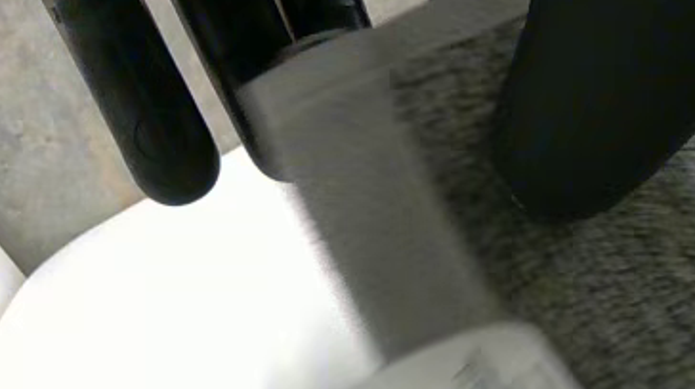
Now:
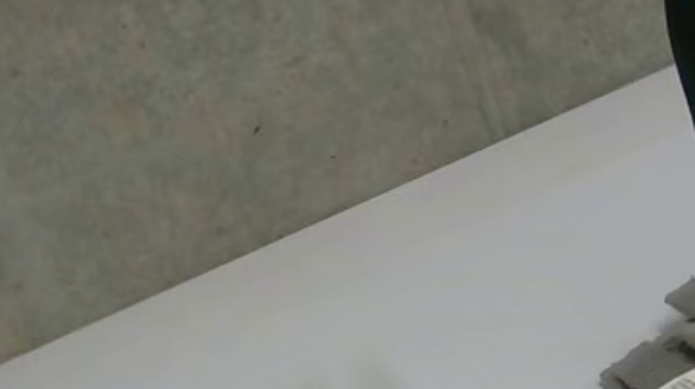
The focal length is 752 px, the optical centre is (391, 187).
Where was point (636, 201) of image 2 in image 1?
out of view
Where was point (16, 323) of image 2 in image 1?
[124, 164]
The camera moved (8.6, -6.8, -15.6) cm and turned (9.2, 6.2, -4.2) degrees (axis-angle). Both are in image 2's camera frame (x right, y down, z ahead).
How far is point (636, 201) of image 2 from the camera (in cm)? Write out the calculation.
Same point in image 1: out of view, so can't triangulate
Depth: about 50.4 cm
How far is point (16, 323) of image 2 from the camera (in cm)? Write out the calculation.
Same point in image 1: (124, 164)
Lens distortion: small
Corrected for the turn = (124, 164) rotated by (-9.2, -6.2, 4.2) degrees = (24, 263)
Shift in y = 263 - 323 = -60 px
Pixels from centre = 263 - 187 = 76 px
Depth = (focal length * move down - pixels from centre * move ahead) / shift = (752 * (-6.8) - 76 * (-15.6)) / (-60) = (-5113.6 - (-1185.6)) / (-60) = -3928 / (-60) = 65.5 cm
